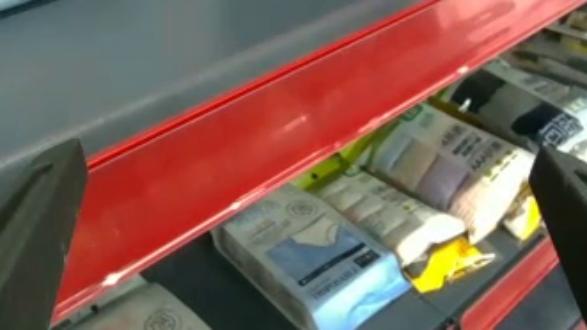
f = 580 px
Operator: How distant is pixel (x=144, y=110) from pixel (x=231, y=137)? Report lengths in mm. Use a full sentence.
Robot: The distance separating pixel (x=231, y=137) and pixel (x=144, y=110) is roughly 33 millimetres.
Operator: How distant is pixel (x=516, y=126) from pixel (x=571, y=41)? Report lengths in mm. Use a full sentence.
Robot: The distance separating pixel (x=571, y=41) and pixel (x=516, y=126) is roughly 361 millimetres.
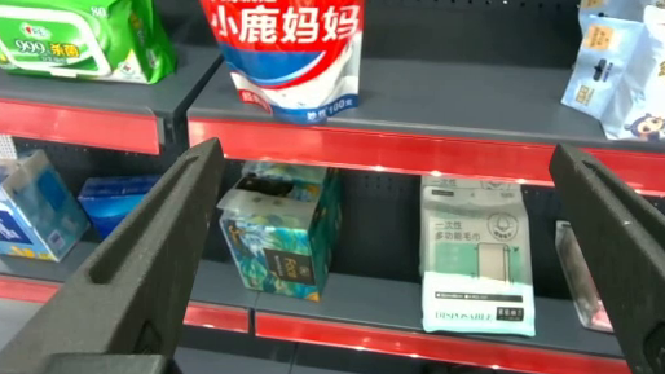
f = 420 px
Operator: How distant is pixel (x=391, y=256) from pixel (x=655, y=130)? Report lengths in mm. Use a full sentence.
Robot: The distance separating pixel (x=655, y=130) and pixel (x=391, y=256) is roughly 487 millimetres.
Operator: How distant is pixel (x=242, y=52) from the red-and-white bag at pixel (x=283, y=25)? Report lengths in mm. Use a full sentence.
Robot: The distance separating the red-and-white bag at pixel (x=283, y=25) and pixel (x=242, y=52) is roughly 51 millimetres.
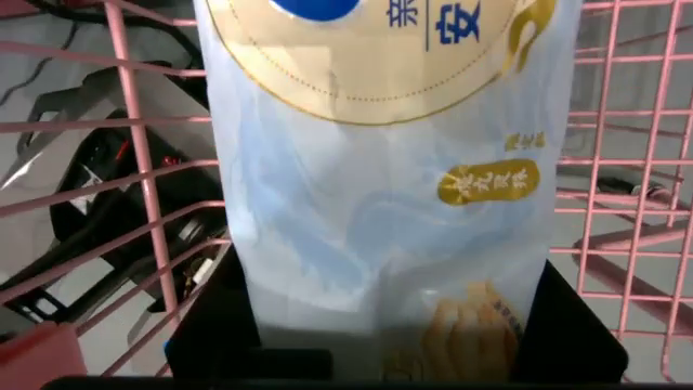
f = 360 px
Operator: How distant is pixel (x=41, y=36) from pixel (x=79, y=205)? Report lengths in mm. Use a full sentence.
Robot: The distance separating pixel (x=79, y=205) and pixel (x=41, y=36) is roughly 493 millimetres.
Operator: How distant is pixel (x=200, y=230) from pixel (x=60, y=116)? Report lengths in mm. Use a full sentence.
Robot: The distance separating pixel (x=60, y=116) and pixel (x=200, y=230) is roughly 341 millimetres.
